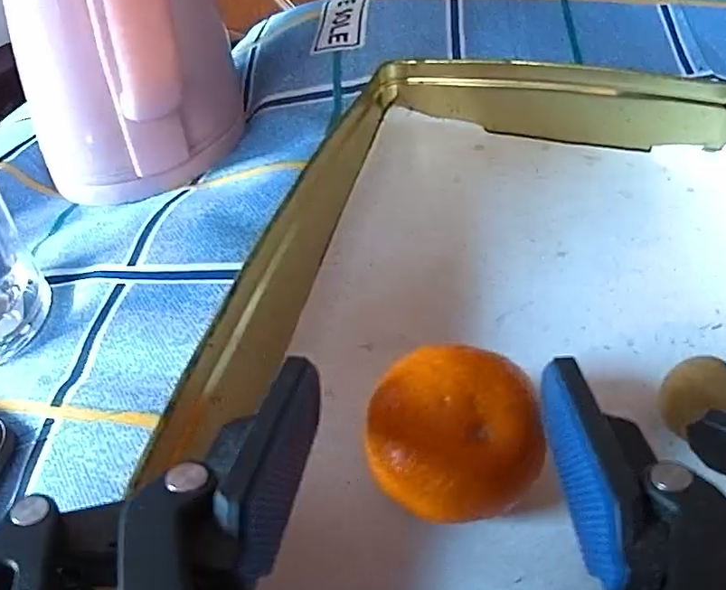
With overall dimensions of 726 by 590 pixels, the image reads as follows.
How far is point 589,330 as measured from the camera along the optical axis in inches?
7.12

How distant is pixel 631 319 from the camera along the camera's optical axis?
18.1 cm

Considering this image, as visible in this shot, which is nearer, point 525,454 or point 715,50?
point 525,454

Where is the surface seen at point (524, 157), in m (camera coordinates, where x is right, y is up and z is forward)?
(0.080, 0.067, 0.259)

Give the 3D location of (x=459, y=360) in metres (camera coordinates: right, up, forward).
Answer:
(0.023, -0.016, 0.129)

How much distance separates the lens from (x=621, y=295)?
0.622 feet

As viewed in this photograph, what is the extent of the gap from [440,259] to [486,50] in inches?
7.01

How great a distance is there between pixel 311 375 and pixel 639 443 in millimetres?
66

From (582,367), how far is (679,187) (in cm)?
12.6

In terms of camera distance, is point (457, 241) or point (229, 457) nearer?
point (229, 457)

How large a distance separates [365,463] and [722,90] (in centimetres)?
23.5

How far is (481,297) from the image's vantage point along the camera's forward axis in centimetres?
19.8

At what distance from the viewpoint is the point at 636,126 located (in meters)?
0.248

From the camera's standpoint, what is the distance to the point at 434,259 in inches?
8.43

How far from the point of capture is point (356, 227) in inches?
8.96

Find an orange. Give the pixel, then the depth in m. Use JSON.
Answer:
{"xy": [456, 433], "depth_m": 0.121}

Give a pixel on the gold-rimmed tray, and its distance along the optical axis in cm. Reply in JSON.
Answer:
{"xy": [300, 211], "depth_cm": 19.2}

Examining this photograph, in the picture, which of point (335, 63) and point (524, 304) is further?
point (335, 63)

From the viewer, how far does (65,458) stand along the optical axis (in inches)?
6.67
